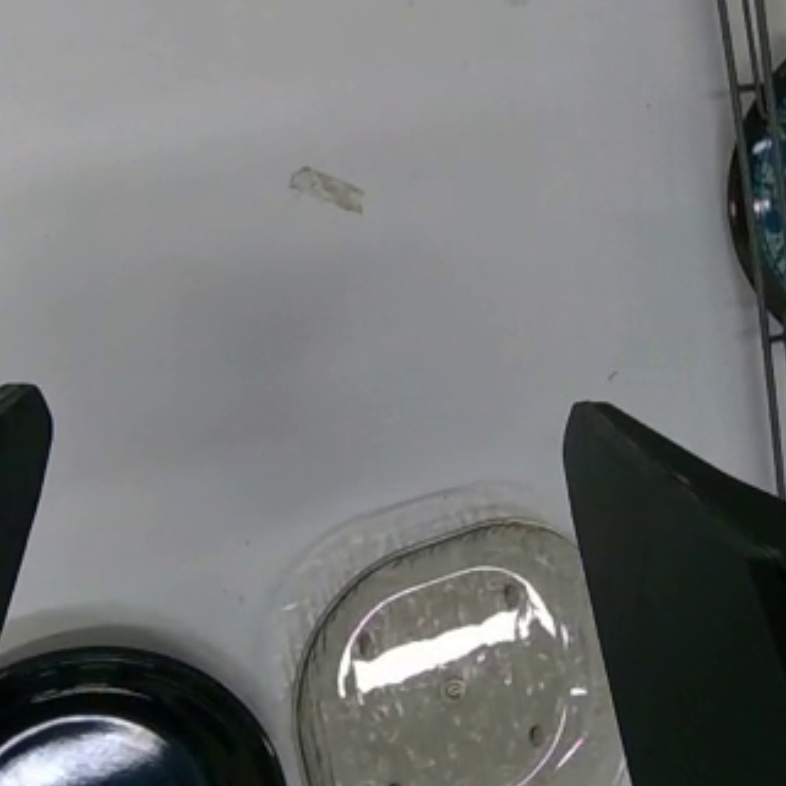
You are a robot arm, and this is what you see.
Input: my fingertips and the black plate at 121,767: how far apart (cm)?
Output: 24.5 centimeters.
